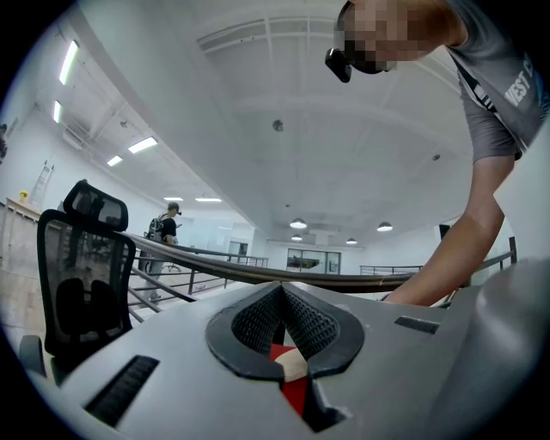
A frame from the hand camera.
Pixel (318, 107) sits 1.97 metres from the camera.
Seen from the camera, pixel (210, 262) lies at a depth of 0.57 metres.
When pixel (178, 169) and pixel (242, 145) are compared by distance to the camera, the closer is pixel (242, 145).
